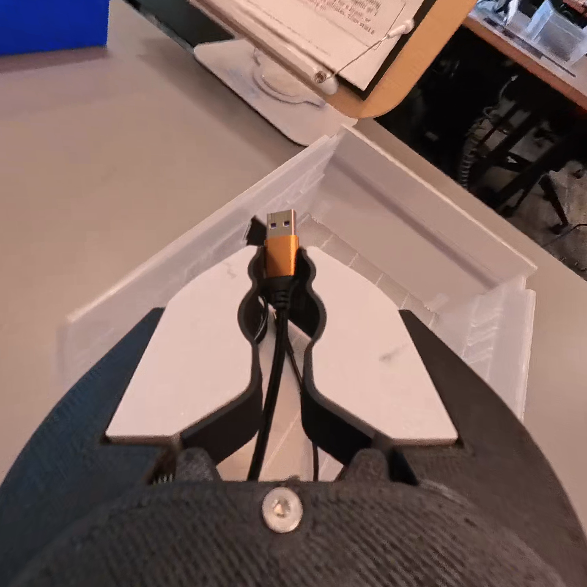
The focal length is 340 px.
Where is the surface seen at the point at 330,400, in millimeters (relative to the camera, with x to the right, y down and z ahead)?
(7, 22, 72)

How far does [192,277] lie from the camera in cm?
21.5

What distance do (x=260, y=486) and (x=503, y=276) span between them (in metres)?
0.328

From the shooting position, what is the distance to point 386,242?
0.354 metres

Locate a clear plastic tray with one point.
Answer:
[425, 217]

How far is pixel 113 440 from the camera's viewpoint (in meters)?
0.064

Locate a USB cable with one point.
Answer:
[273,371]

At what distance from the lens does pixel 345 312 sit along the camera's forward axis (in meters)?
0.095

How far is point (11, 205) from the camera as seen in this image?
0.255m

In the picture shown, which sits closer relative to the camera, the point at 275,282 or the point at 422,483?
the point at 422,483

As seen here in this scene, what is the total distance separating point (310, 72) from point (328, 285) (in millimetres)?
313

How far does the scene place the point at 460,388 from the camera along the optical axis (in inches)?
2.98

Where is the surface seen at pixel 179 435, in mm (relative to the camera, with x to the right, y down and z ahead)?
(-21, 26, 65)

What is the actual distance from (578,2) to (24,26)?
3.840 meters

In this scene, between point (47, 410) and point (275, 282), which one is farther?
point (47, 410)

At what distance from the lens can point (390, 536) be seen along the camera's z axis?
0.050 meters

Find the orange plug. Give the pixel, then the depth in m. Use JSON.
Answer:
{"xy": [281, 255], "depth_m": 0.134}

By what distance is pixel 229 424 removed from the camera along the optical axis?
0.232ft

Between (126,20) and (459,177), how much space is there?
1506mm

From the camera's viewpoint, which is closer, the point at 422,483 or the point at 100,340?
the point at 422,483
